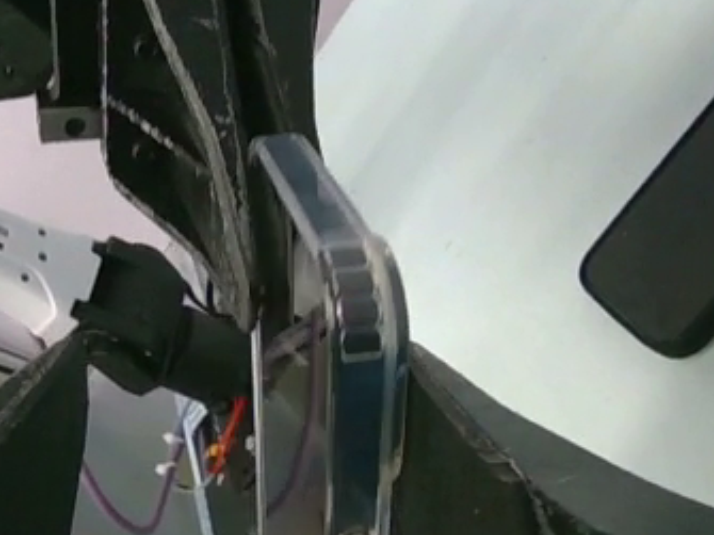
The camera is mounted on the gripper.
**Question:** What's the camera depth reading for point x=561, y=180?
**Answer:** About 0.452 metres

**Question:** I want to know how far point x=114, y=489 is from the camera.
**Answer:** About 0.752 metres

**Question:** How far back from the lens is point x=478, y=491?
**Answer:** About 0.091 metres

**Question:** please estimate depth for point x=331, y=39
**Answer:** About 0.808 metres

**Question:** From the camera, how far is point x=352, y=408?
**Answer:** About 0.124 metres

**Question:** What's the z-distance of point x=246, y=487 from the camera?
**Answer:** About 0.563 metres

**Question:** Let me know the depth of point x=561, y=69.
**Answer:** About 0.494 metres

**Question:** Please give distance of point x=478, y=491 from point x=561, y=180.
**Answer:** About 0.379 metres

